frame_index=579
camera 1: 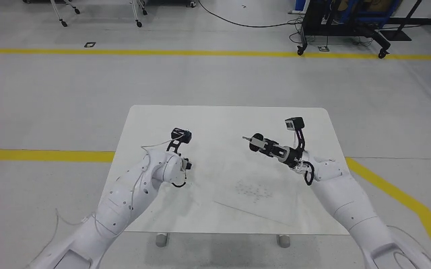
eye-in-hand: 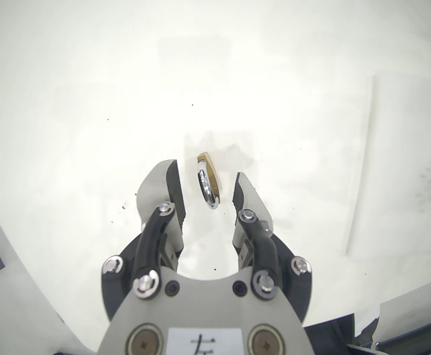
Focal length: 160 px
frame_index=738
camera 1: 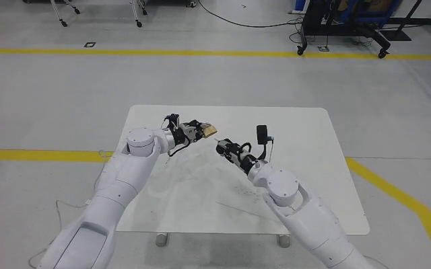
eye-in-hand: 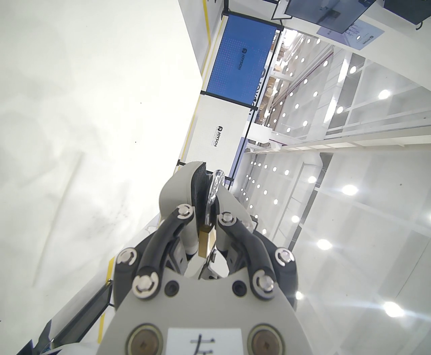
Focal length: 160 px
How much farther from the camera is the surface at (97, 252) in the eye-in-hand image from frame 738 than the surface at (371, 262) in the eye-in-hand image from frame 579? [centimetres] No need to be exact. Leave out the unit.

14

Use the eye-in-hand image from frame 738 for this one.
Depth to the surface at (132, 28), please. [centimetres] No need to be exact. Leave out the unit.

20

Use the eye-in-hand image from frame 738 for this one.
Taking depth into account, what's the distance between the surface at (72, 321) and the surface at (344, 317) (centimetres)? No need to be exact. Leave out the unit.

641

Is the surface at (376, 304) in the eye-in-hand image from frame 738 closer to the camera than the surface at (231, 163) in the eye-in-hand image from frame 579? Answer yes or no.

no

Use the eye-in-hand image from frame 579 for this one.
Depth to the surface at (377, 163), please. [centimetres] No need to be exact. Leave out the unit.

16

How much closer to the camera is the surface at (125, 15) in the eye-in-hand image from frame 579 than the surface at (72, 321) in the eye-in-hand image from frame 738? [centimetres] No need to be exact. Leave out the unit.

132

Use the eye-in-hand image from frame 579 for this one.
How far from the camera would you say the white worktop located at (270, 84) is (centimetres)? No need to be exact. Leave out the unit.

15

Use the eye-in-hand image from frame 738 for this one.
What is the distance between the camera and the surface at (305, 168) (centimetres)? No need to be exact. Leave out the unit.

647

